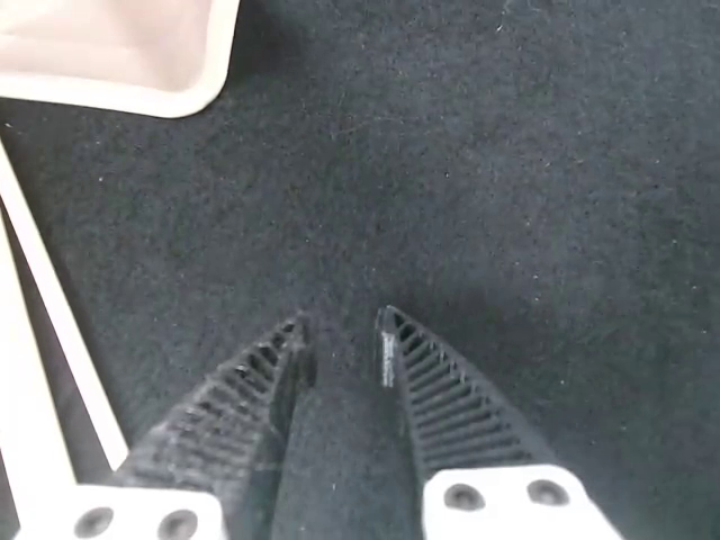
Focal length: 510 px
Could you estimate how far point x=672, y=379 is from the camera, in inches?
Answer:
6.2 inches.
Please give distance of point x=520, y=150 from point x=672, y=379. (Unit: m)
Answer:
0.086 metres.
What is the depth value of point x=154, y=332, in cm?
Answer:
16.0 centimetres.
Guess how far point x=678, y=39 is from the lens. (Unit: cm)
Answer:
17.9 centimetres.
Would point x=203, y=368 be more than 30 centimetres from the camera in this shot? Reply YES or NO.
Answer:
NO.
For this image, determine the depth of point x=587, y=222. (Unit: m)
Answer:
0.167 metres.
